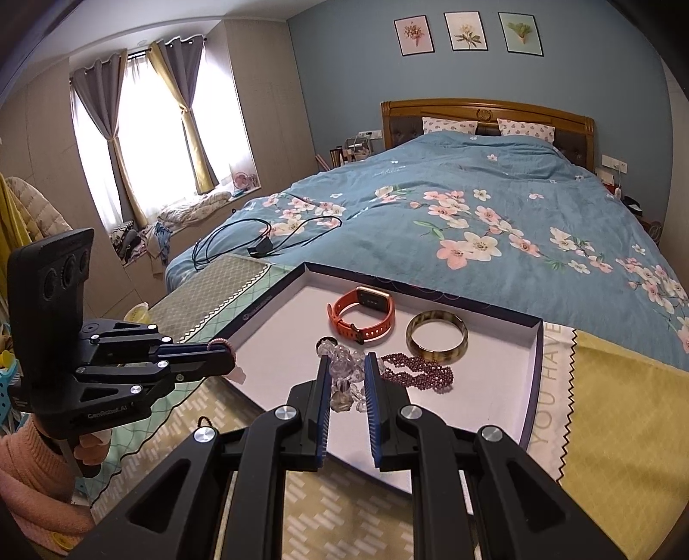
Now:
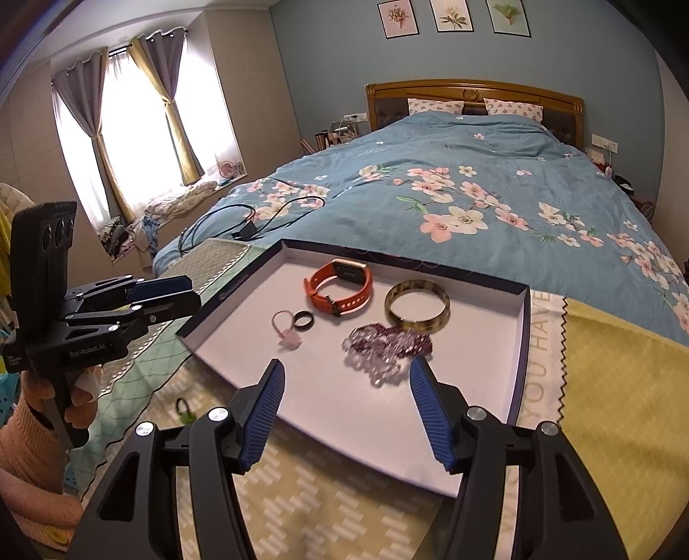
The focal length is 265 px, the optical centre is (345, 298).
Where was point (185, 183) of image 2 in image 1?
[199, 192]
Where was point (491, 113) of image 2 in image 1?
[504, 134]
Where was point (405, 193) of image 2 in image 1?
[421, 217]
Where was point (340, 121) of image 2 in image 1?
[355, 138]
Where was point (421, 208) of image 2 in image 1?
[438, 233]
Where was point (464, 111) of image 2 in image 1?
[477, 131]
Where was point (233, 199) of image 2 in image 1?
[248, 212]
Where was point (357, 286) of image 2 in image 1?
[380, 314]
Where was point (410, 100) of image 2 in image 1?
[425, 119]
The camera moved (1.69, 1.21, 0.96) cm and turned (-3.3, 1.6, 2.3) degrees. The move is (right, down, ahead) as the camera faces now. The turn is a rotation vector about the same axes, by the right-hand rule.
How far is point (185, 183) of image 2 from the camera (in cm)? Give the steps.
Same point in image 1: (199, 192)
Lens distortion: too large to triangulate
Depth by eye ≈ 200.7 cm
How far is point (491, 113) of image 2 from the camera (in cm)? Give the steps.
Same point in image 1: (504, 134)
Lens distortion: too large to triangulate
Depth by eye ≈ 130.4 cm
